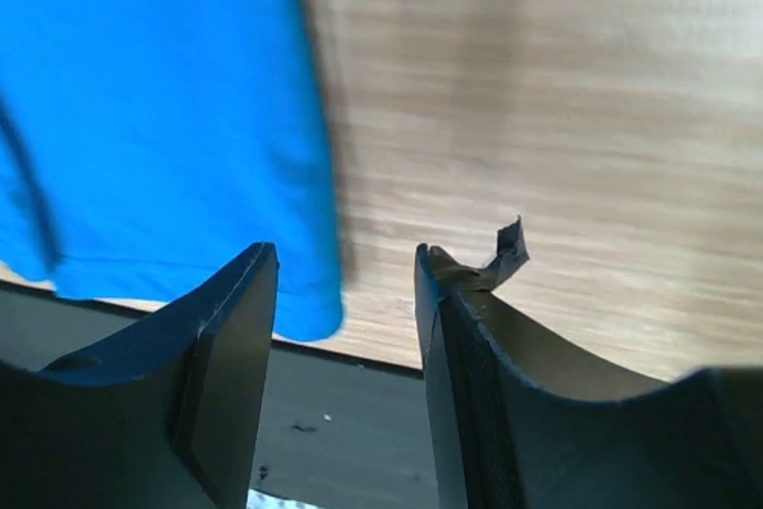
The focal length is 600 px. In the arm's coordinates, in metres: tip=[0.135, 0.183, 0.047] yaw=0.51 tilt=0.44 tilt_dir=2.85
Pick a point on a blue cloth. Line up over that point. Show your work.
Blue cloth: pixel (94, 105)
Spot straight below the gripper: (388, 177)
Error right in the image ≈ -0.100 m
Error up in the image ≈ 0.012 m
Image right, in the arm's axes = (cos(yaw), sin(yaw)) = (cos(0.51), sin(0.51)) = (0.873, 0.488)
Image up, in the arm's axes = (-sin(yaw), cos(yaw)) = (-0.488, 0.873)
Move = error right · image right + error up · image up = -0.100 · (0.873, 0.488) + 0.012 · (-0.488, 0.873) = (-0.093, -0.038) m
New position = tip + move = (0.135, 0.183) + (-0.093, -0.038) = (0.042, 0.145) m
Distance to move = √((-0.093)² + (-0.038)²) = 0.100 m
Lined up before the move (within 0.02 m)? 0.100 ≥ 0.02, so no
